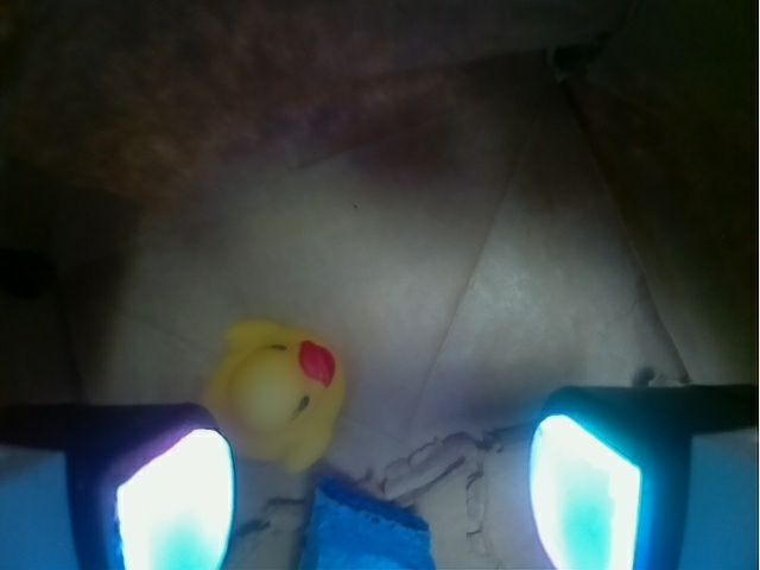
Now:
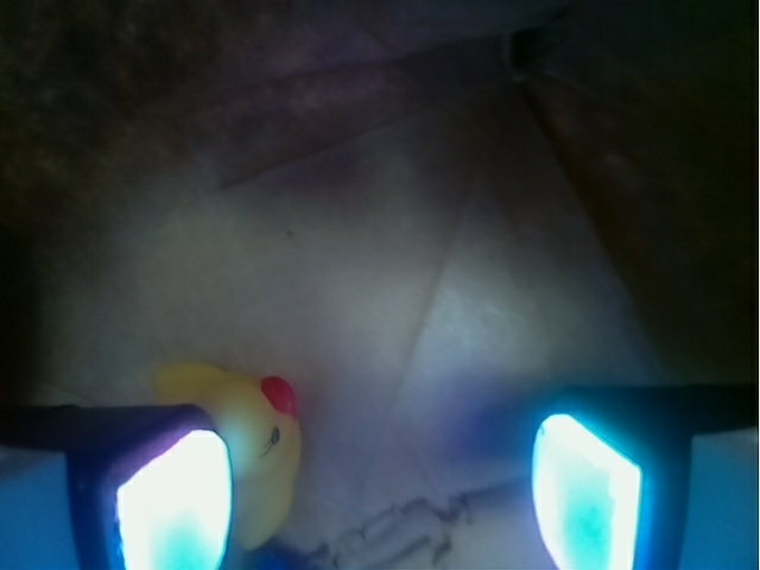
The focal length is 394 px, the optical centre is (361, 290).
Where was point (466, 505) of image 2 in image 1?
[497, 438]
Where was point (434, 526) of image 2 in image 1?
[471, 452]
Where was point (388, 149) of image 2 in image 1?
[442, 135]
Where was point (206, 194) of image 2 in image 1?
[287, 171]
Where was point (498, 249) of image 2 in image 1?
[534, 225]
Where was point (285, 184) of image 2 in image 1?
[353, 165]
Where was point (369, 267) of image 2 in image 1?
[423, 237]
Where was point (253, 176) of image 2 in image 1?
[327, 157]
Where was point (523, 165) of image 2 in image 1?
[560, 151]
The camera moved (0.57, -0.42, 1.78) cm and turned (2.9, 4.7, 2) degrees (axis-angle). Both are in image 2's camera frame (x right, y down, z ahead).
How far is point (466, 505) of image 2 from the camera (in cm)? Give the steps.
In image 1: (497, 438)
Lens distortion: small
Corrected for the turn = (497, 438) rotated by (-2.9, -4.7, -2) degrees = (469, 453)
Parallax in y = 453 − 505 = -52 px
Pixels from centre = 453 − 290 = 163 px
Depth = (focal length × move down − pixels from centre × move ahead) ÷ parallax = (394 × (-0.42) − 163 × 1.78) ÷ (-52) = (-165.48 − 290.14) ÷ (-52) = -455.62 ÷ (-52) = 8.8 cm
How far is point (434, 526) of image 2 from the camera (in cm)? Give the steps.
In image 1: (471, 452)
Lens distortion: small
Corrected for the turn = (471, 452) rotated by (-2.9, -4.7, -2) degrees = (445, 469)
Parallax in y = 469 − 526 = -57 px
Pixels from centre = 469 − 290 = 179 px
Depth = (focal length × move down − pixels from centre × move ahead) ÷ parallax = (394 × (-0.42) − 179 × 1.78) ÷ (-57) = (-165.48 − 318.62) ÷ (-57) = -484.1 ÷ (-57) = 8.5 cm
